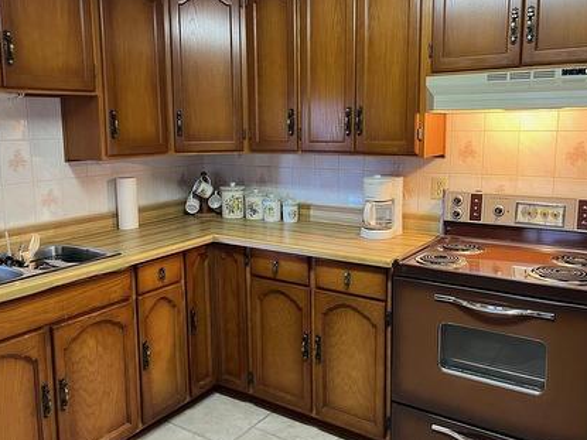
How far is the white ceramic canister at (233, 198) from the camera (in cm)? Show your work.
Edges: (232, 182), (232, 219)
True size ~ 21.8 cm
Size in the image = 219 - 182 = 37 px
Focal length ~ 530 px
Distance from the camera = focal length * true size / size in the image = 530 * 21.8 / 37 = 312.3 cm
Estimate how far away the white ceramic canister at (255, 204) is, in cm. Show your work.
Edges: (254, 187), (254, 220)
True size ~ 19.1 cm
Size in the image = 220 - 187 = 33 px
Distance from the camera = focal length * true size / size in the image = 530 * 19.1 / 33 = 306.8 cm
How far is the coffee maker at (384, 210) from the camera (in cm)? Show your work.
Edges: (383, 175), (381, 238)
True size ~ 30.4 cm
Size in the image = sqrt((383 - 381)**2 + (238 - 175)**2) = 63 px
Distance from the camera = focal length * true size / size in the image = 530 * 30.4 / 63 = 255.7 cm
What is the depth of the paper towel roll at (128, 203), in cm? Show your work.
Edges: (125, 177), (129, 230)
True size ~ 28.8 cm
Size in the image = sqrt((129 - 125)**2 + (230 - 177)**2) = 53 px
Distance from the camera = focal length * true size / size in the image = 530 * 28.8 / 53 = 288.0 cm
